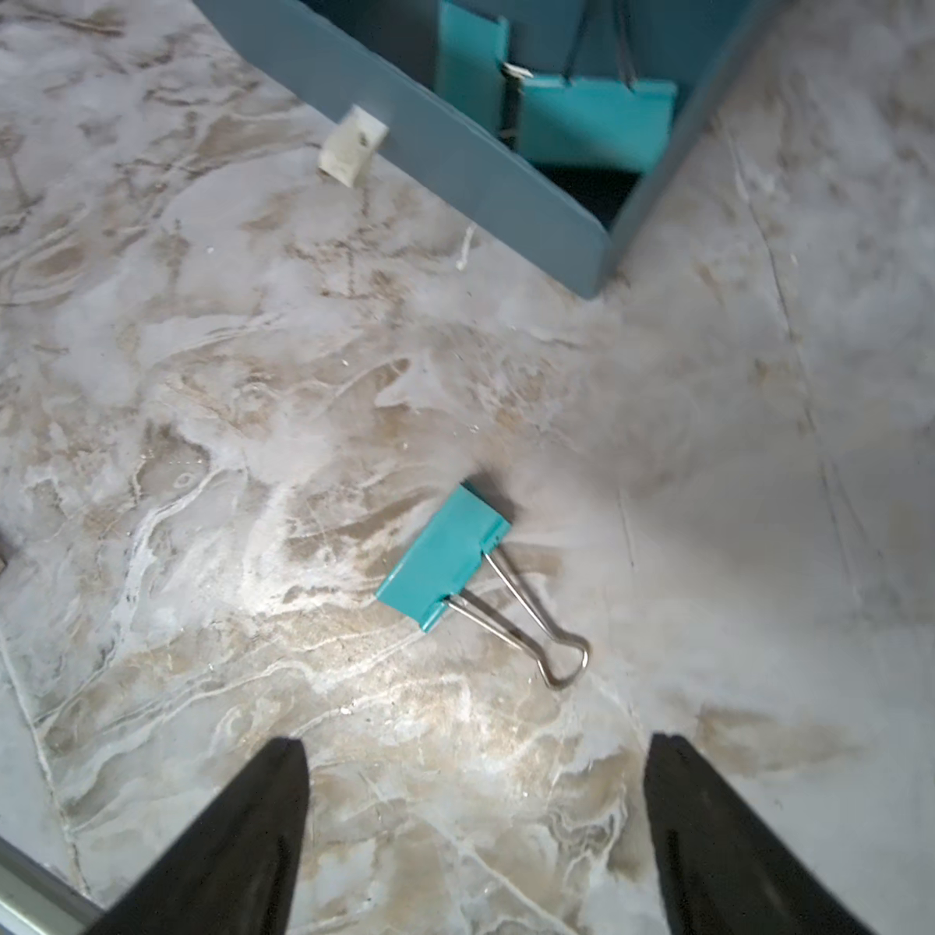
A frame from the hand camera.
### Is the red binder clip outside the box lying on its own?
Yes, but it's teal, not red.

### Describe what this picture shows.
A teal binder clip lies on a marble-patterned surface between two dark gripper fingers, near a blue-grey box holding more teal clips and a small off-white piece beside the box.

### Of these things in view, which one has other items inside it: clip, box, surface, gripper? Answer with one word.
Box

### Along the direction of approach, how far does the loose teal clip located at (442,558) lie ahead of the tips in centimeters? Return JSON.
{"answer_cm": 9.5}

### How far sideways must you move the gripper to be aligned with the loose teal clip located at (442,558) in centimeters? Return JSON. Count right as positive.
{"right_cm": -1.5}

